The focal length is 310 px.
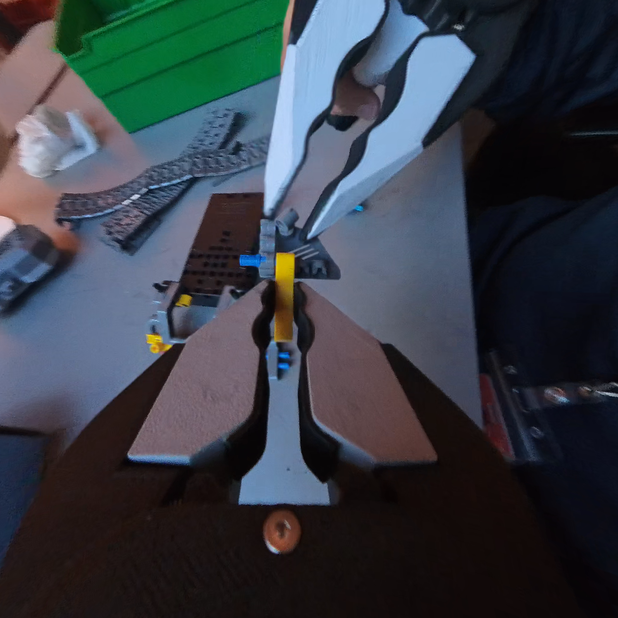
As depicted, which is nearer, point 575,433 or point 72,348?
point 575,433

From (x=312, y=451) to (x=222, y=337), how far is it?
4.3cm

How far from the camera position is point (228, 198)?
0.281 meters

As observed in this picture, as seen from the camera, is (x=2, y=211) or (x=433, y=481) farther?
(x=2, y=211)

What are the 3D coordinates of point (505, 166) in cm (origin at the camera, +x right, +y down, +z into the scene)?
(36.6, -27.0, 62.8)

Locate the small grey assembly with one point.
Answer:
[292,252]

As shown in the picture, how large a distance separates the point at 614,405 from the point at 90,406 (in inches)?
13.63

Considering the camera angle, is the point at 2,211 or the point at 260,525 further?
the point at 2,211

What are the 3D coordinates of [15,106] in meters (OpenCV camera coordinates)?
(-0.475, -0.325, 0.471)

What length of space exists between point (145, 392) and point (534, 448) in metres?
0.233

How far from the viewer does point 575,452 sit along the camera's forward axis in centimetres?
19.3

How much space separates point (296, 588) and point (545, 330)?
0.232 m

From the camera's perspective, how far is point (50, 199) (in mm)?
358

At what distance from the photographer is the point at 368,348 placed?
9.5cm

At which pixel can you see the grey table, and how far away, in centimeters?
(74, 344), 26.5 centimeters

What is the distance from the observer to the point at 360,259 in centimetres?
26.3

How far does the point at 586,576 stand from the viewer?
214 mm

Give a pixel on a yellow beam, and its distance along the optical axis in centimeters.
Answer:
[284,296], 13.6 centimeters

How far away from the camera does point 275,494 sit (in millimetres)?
197

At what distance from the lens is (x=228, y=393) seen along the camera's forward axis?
77mm
